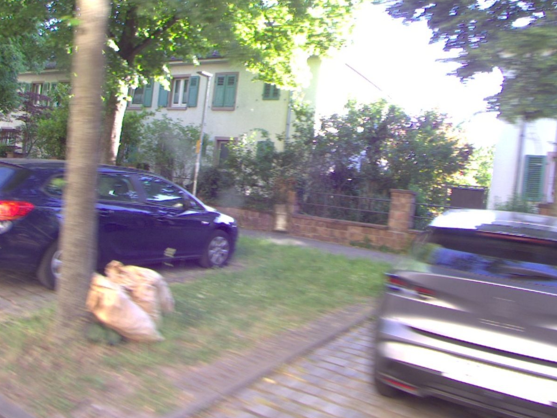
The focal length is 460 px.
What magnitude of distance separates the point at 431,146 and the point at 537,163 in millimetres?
3154

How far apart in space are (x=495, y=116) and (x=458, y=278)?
355 centimetres

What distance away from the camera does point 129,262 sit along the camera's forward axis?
6.26 metres

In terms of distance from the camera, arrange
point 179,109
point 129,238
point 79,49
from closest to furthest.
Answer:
point 79,49 → point 129,238 → point 179,109

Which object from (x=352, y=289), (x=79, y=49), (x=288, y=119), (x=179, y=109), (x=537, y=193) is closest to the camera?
(x=79, y=49)

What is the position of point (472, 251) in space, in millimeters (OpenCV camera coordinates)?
(1315, 275, 3108)

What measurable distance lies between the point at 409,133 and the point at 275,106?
5405 millimetres

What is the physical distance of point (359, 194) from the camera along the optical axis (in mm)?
16584

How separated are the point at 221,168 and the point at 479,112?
451 inches

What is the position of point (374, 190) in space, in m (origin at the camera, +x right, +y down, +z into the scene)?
(3.36, -0.61, 16.13)

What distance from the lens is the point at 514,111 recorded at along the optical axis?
19.2 feet

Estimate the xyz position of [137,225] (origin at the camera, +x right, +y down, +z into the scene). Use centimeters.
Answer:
(-189, 21, 622)

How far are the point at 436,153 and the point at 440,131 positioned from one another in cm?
265

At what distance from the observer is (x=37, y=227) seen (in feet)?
16.8

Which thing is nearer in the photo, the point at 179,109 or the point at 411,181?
the point at 411,181

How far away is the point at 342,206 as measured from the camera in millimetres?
15911

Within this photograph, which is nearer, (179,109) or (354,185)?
(354,185)

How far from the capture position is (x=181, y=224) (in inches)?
273

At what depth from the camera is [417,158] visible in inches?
601

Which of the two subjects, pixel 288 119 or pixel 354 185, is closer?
pixel 354 185

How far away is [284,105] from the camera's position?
18515mm

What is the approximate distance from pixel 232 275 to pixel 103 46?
3.76 metres

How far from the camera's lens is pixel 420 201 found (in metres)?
12.8
